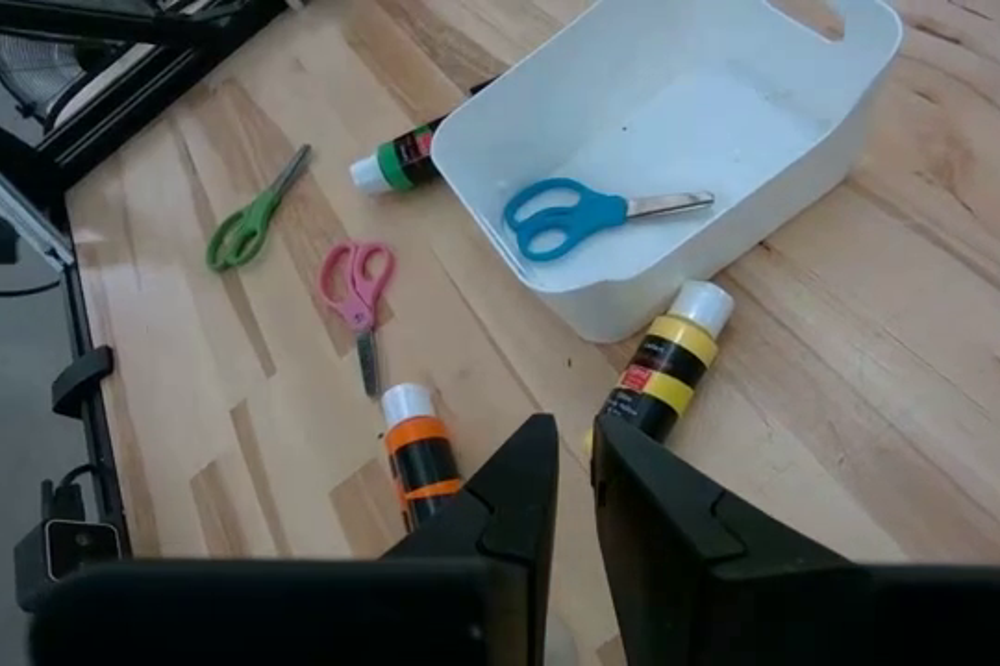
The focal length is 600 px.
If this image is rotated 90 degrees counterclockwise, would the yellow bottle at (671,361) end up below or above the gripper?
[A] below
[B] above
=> B
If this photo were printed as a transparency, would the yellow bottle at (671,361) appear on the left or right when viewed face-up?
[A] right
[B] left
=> A
